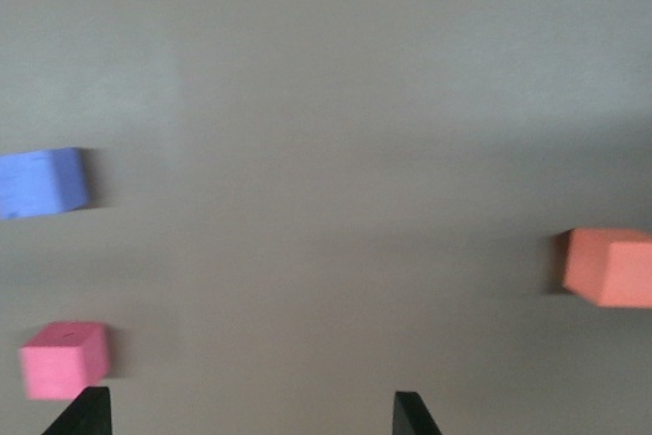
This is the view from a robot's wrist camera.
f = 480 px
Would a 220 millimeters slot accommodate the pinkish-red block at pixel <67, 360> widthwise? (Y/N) Y
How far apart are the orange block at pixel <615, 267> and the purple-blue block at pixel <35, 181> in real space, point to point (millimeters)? Roughly 540 millimeters.
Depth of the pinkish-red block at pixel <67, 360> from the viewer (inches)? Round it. The depth is 19 inches.
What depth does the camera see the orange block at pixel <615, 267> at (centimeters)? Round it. About 44 centimeters.
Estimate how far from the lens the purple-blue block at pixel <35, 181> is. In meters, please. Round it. About 0.44 meters from the camera.
